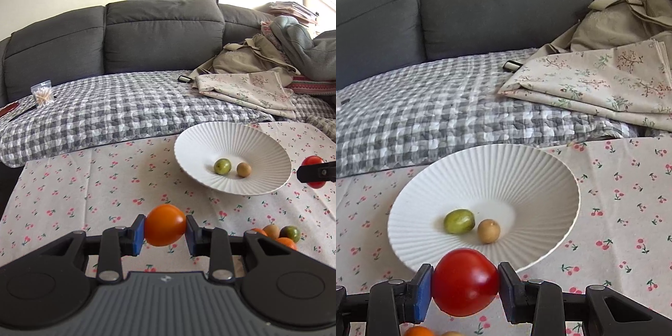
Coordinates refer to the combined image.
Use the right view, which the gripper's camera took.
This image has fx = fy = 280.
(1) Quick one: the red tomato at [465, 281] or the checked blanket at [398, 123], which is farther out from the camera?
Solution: From the camera's viewpoint, the farther of the checked blanket at [398, 123] and the red tomato at [465, 281] is the checked blanket.
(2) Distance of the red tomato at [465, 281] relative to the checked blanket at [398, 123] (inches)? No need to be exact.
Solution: The direct distance between the checked blanket at [398, 123] and the red tomato at [465, 281] works out to 16 in.
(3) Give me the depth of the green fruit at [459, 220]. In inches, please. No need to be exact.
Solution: The distance from the camera to the green fruit at [459, 220] comes out to 12 in.
